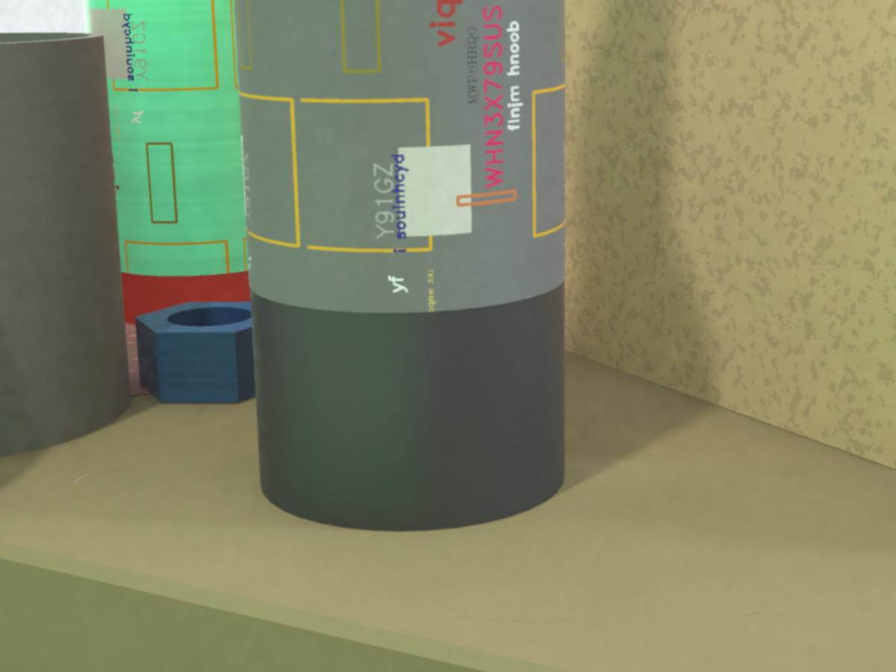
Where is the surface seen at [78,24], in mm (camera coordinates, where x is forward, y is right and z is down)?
(4523, -1138, -961)

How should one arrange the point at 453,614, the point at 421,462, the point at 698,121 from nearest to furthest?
1. the point at 453,614
2. the point at 421,462
3. the point at 698,121

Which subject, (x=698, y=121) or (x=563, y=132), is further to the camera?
(x=698, y=121)

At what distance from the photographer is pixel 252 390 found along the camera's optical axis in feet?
1.131

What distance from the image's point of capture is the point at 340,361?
25.6 centimetres

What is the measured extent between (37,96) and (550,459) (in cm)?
12.7

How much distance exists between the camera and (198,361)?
0.340 meters

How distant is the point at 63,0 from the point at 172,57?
4.405 metres

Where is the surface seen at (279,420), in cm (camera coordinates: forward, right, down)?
(26.8, -3.1, 1.5)

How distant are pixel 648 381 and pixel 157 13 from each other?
6.51 inches

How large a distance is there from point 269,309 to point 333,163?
0.107 ft

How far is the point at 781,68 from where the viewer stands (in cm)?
30.0

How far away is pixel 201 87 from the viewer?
15.79 inches

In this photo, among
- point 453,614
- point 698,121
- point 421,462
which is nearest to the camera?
point 453,614

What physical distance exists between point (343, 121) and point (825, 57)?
4.07 inches

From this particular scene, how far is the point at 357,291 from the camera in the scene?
25.2 cm

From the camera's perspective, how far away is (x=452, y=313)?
0.830 feet

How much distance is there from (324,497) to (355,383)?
0.076 feet

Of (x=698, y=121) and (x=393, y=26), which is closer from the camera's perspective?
(x=393, y=26)

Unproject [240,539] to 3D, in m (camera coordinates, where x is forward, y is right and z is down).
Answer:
(0.259, -0.037, 0.036)

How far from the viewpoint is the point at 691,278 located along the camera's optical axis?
33.4 cm

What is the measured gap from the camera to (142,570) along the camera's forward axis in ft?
0.809

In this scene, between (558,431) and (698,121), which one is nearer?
(558,431)
